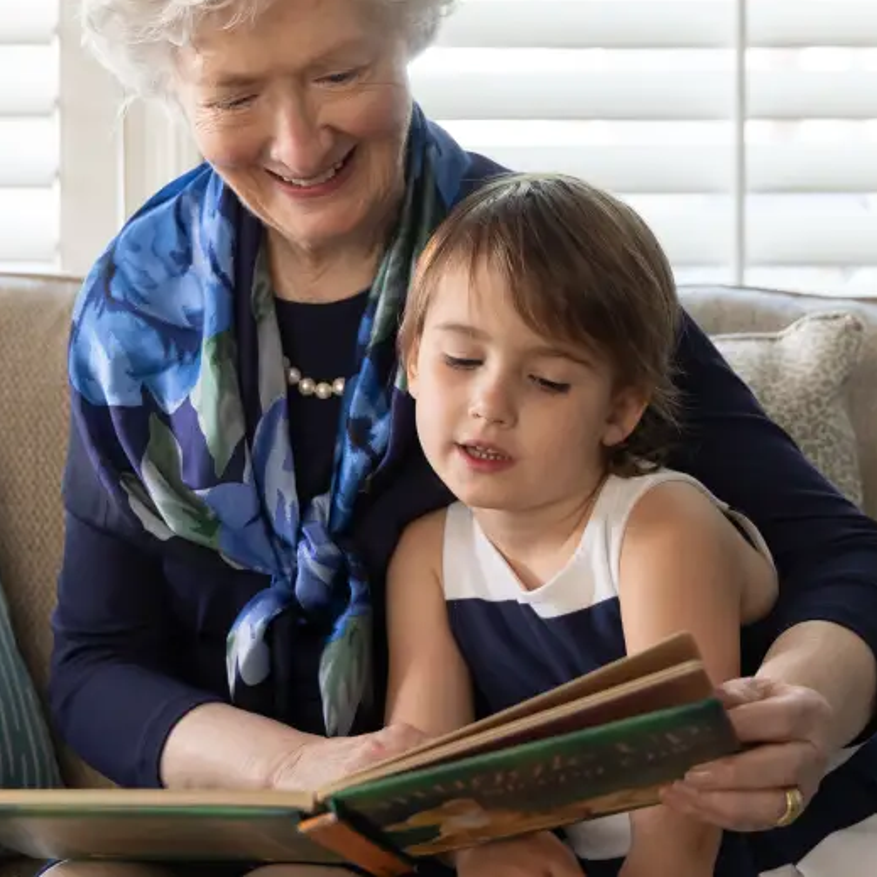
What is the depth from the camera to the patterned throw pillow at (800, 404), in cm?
266.6
